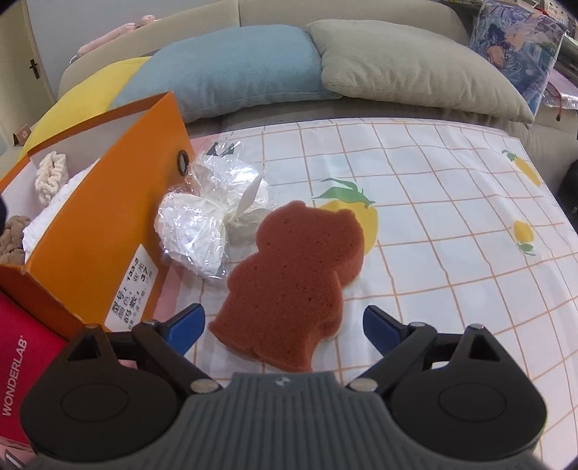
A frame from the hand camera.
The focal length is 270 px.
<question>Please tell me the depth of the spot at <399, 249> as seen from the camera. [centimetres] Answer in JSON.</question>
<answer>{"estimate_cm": 21.4}</answer>
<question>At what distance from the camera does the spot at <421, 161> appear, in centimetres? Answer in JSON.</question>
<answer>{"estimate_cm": 28.8}</answer>
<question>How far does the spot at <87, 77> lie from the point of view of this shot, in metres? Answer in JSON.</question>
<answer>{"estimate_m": 0.840}</answer>
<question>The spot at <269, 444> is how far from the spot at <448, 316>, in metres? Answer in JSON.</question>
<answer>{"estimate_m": 0.181}</answer>
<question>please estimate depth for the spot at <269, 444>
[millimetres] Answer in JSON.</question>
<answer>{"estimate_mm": 38}</answer>
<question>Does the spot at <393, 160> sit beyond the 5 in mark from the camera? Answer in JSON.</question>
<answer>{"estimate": true}</answer>
